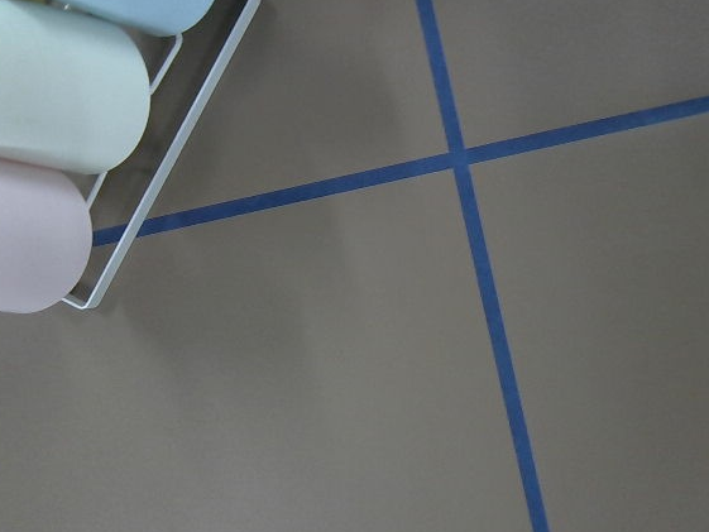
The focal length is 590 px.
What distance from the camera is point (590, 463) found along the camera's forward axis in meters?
0.37

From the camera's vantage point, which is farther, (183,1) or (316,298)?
(316,298)

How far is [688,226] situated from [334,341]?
0.24 meters

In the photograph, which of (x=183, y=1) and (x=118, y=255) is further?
(x=118, y=255)

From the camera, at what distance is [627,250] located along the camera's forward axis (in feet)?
1.22

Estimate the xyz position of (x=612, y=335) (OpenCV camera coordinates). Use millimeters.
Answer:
(165, 44, 371)

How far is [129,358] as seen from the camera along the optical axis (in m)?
0.39

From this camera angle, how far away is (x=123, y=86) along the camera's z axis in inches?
11.26

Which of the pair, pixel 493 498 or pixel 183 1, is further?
pixel 493 498

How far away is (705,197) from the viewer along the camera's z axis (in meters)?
0.37

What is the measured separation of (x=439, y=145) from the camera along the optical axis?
38.1cm

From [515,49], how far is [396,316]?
18.8 cm

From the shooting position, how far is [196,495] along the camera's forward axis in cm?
38.8

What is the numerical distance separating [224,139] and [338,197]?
84mm

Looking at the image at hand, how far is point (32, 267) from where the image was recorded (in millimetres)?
272

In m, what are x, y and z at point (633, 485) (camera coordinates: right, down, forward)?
(0.178, 0.141, 0.369)

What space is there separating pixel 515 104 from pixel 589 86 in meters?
0.05

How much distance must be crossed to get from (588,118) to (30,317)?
0.39 metres

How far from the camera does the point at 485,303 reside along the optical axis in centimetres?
37.7

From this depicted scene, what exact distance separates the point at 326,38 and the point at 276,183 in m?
0.10

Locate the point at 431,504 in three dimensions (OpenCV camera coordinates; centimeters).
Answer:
(5.0, 15.5, 37.8)
